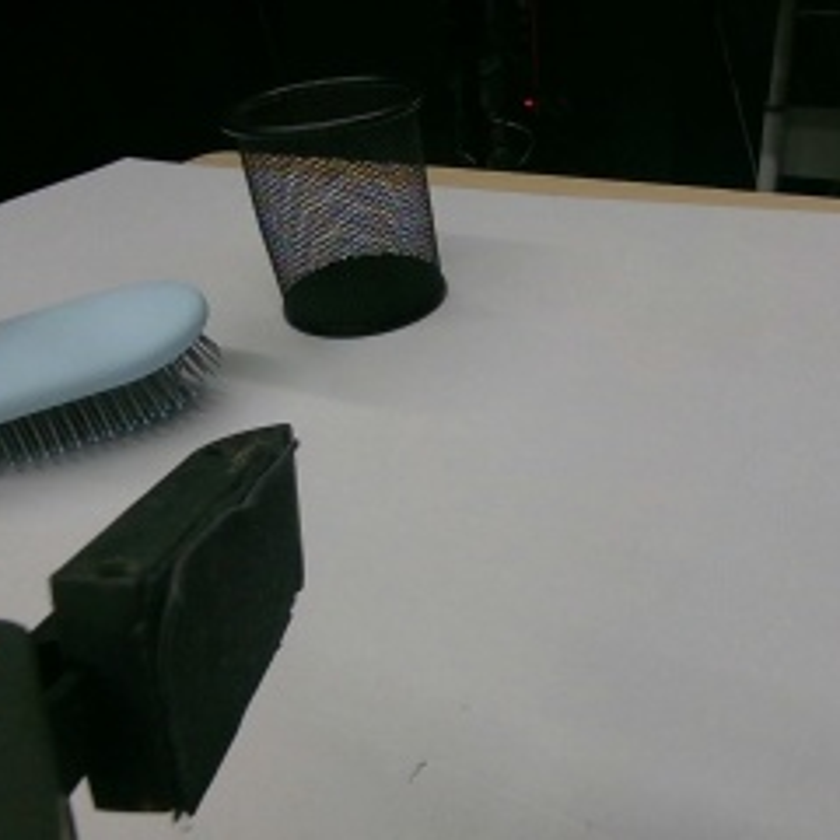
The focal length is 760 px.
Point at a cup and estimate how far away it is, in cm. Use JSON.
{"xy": [327, 131], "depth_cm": 30.3}
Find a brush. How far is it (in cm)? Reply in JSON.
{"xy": [96, 365], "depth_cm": 27.4}
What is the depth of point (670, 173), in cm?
188.6
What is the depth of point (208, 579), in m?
0.071
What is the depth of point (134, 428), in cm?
30.7
